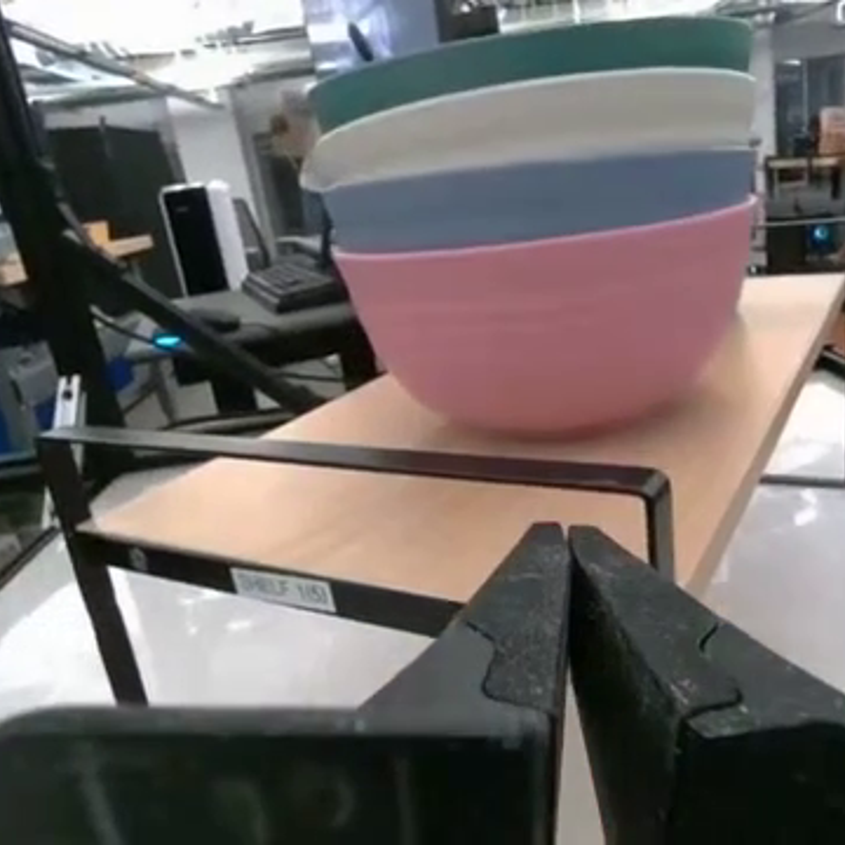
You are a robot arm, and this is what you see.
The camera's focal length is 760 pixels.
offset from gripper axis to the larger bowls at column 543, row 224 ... right by 0.4 cm; up by 3.3 cm
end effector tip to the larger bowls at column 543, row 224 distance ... 13.3 cm
